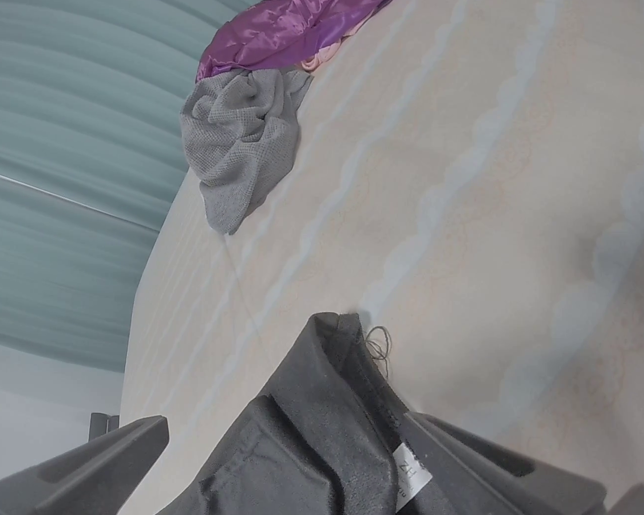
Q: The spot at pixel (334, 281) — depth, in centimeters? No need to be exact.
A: About 16 centimeters
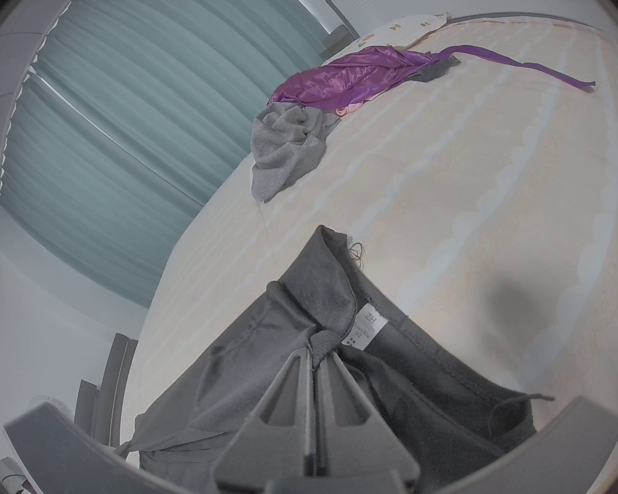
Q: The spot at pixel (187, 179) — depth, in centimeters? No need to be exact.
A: About 135 centimeters
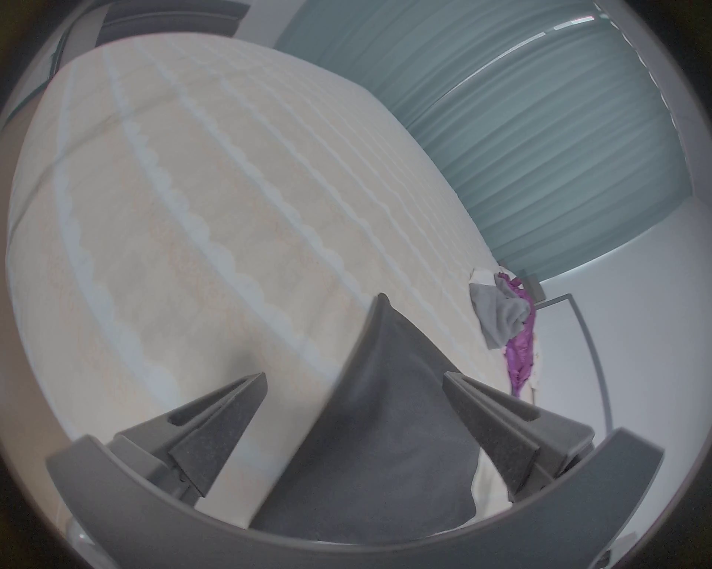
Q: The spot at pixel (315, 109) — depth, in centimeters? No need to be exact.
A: About 28 centimeters
